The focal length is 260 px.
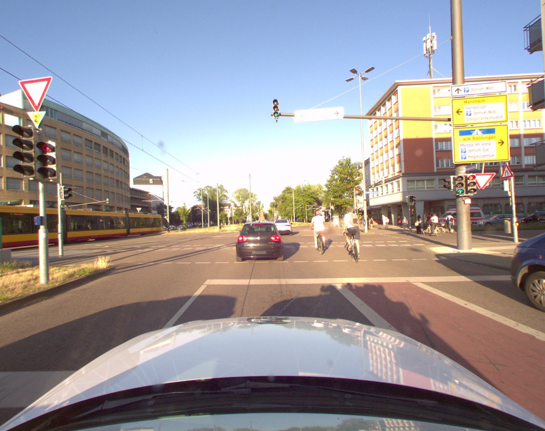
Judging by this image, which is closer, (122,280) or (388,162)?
(122,280)

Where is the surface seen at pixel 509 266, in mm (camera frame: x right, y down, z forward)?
(4374, 935, 4952)

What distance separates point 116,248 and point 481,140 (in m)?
19.3

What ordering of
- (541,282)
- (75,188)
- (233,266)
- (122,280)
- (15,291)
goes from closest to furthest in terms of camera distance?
1. (541,282)
2. (15,291)
3. (122,280)
4. (233,266)
5. (75,188)

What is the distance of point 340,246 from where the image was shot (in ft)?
45.3

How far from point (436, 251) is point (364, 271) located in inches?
228

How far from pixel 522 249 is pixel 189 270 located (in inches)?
301

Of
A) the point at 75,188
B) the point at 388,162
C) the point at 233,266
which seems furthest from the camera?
the point at 75,188

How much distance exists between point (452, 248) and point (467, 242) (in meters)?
3.55

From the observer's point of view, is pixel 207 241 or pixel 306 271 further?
pixel 207 241

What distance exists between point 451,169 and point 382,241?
34702mm

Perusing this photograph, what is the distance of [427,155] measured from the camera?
41697mm

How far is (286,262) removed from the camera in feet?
29.8

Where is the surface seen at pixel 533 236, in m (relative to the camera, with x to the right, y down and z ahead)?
(4.38, 0.35, 4.52)

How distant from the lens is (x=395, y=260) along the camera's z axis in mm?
9221

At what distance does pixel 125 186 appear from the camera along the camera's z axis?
73363 mm

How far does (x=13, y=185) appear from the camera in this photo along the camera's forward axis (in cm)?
4211

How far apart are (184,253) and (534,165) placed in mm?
17054

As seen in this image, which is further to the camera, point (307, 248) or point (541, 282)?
point (307, 248)

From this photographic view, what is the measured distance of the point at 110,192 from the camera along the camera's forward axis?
208ft

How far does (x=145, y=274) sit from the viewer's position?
7211mm

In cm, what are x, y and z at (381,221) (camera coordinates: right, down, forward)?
(2558, 135, 6237)

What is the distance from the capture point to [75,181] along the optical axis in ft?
171
